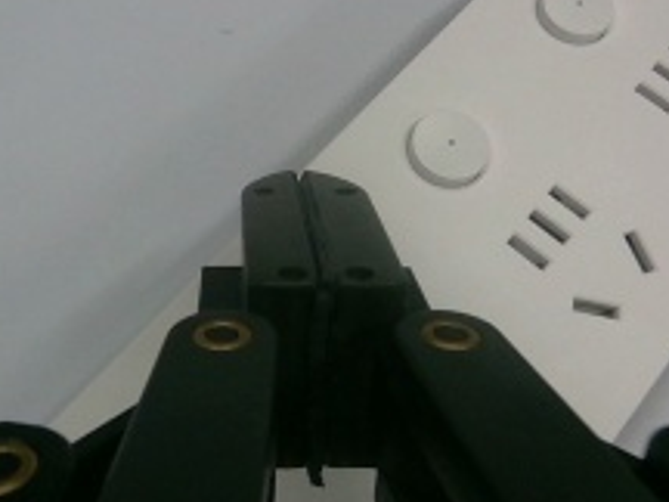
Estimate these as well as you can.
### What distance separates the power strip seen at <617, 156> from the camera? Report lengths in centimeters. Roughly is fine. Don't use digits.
thirteen centimetres

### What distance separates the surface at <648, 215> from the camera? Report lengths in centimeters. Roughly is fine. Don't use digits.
thirteen centimetres

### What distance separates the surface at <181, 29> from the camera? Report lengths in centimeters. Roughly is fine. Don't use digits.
seventeen centimetres

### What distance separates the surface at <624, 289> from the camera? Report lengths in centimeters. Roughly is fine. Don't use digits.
twelve centimetres

